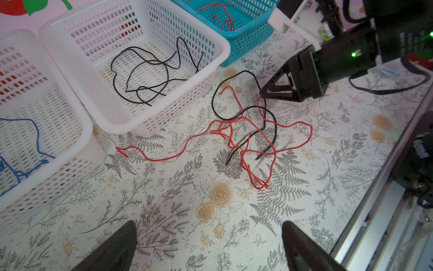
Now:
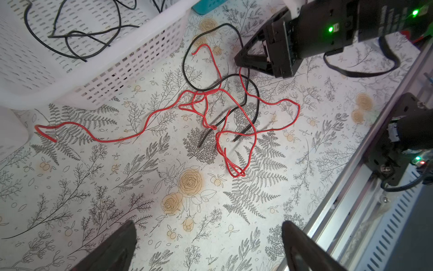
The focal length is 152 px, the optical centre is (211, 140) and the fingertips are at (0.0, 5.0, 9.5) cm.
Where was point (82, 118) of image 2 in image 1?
[139, 144]
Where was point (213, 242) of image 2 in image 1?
[242, 251]
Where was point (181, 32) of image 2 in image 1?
[211, 80]
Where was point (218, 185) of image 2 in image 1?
[244, 197]
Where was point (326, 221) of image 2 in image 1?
[359, 239]
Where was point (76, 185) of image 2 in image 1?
[132, 194]
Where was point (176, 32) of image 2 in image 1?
[208, 80]
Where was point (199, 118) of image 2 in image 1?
[225, 142]
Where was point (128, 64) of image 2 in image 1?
[176, 104]
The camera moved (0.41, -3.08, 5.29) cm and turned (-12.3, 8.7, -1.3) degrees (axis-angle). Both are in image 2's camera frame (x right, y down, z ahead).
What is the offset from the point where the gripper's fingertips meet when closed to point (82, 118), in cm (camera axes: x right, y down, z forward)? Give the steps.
Same point in image 1: (139, 144)
Lens distortion: small
Without the rotation = (139, 144) rotated by (12.3, -8.7, 1.3) degrees = (107, 108)
Disparity in x = 107 − 82 = 25 px
Pixels from centre = 107 − 211 = -104 px
Depth = (focal length × move right − pixels from centre × move ahead) ÷ disparity = (152 × 0.41 − (-104) × 5.29) ÷ 25 = (62.32 − (-550.16)) ÷ 25 = 612.48 ÷ 25 = 24.5 cm
Right of the camera ≈ -20.7 cm
Down from the camera ≈ -3.3 cm
Offset = (right, down, depth) − fingertips = (-20.7, -3.3, 24.5) − (0.0, 5.0, 9.5) = (-20.7, -8.3, 15.0) cm
Between the fingers? no
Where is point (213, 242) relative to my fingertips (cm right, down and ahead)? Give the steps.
Same point in image 1: (242, 251)
Lens distortion: small
Without the rotation = (242, 251) rotated by (12.3, -8.7, 1.3) degrees = (214, 206)
Disparity in y = 206 − 242 = -36 px
Pixels from centre = 206 − 140 = 66 px
Depth = (focal length × move down − pixels from centre × move ahead) ÷ disparity = (152 × (-3.08) − 66 × 5.29) ÷ (-36) = (-468.16 − 349.14) ÷ (-36) = -817.3 ÷ (-36) = 22.7 cm
Right of the camera ≈ 0.3 cm
Down from the camera ≈ 14.3 cm
Offset = (right, down, depth) − fingertips = (0.3, 14.3, 22.7) − (0.0, 5.0, 9.5) = (0.3, 9.3, 13.2) cm
Between the fingers? no
